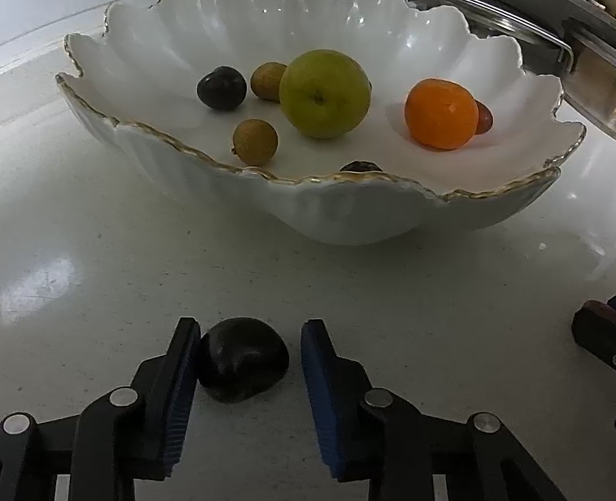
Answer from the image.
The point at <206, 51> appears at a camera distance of 232 millimetres.
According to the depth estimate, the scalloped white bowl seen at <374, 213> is 98 millimetres from the camera.
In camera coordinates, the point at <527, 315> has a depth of 150 millimetres.
